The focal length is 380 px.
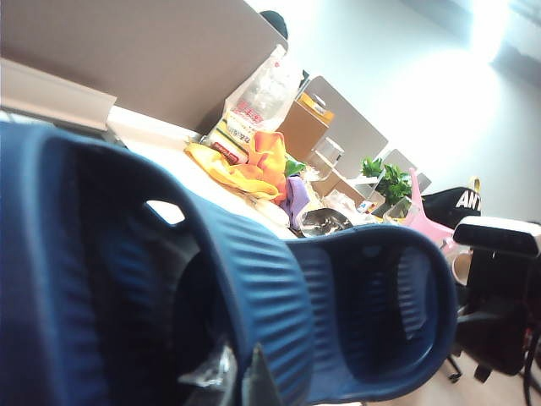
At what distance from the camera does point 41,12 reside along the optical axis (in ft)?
1.857

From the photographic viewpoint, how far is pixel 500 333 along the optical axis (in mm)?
323

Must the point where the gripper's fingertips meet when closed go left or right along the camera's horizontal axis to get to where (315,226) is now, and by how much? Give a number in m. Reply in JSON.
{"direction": "right", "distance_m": 0.103}

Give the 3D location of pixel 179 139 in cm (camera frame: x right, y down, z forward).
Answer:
(-23.9, -15.8, 93.3)

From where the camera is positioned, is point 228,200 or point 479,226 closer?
point 479,226

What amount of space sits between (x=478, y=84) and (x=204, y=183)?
143.66 inches

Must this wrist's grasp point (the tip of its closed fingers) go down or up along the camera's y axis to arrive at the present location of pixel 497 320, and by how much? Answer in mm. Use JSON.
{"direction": "down", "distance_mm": 61}

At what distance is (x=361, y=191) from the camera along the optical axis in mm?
1418

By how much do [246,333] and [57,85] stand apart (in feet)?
2.225

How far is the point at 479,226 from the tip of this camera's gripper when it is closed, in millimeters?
330

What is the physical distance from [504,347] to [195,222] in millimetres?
328

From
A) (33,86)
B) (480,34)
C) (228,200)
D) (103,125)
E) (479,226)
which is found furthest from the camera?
(480,34)

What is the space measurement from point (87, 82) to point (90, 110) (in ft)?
0.173

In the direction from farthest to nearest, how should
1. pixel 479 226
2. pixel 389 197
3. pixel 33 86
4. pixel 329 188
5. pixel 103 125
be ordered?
pixel 389 197 > pixel 329 188 > pixel 103 125 > pixel 33 86 > pixel 479 226

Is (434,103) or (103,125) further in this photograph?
(434,103)

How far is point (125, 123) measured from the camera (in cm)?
80.1

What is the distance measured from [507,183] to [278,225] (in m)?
3.440

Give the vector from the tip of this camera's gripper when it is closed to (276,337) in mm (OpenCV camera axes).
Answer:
(9, -1, 11)

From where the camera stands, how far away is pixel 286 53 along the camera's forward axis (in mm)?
998

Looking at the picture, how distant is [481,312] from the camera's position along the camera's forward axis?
0.333 metres

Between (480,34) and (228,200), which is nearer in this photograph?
(228,200)

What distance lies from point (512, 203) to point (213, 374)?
409.3cm

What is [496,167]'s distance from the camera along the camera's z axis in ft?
11.772

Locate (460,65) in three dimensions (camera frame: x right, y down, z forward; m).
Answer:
(1.731, -1.314, 3.661)

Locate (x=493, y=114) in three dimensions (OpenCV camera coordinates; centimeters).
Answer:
(201.1, -83.5, 360.2)

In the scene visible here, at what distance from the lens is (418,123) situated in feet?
12.121

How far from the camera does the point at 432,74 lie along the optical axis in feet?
12.129
